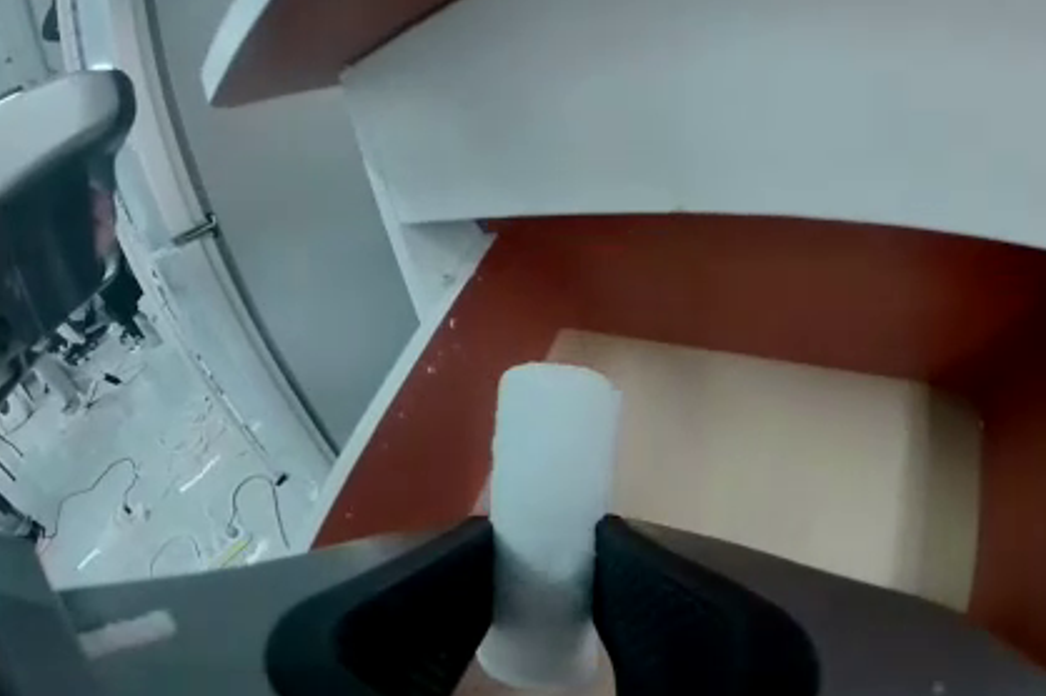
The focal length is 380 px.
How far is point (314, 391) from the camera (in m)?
0.506
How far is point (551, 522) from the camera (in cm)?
9.6
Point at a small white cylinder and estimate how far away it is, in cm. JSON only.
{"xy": [556, 486], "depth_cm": 9.7}
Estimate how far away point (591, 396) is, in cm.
10.1
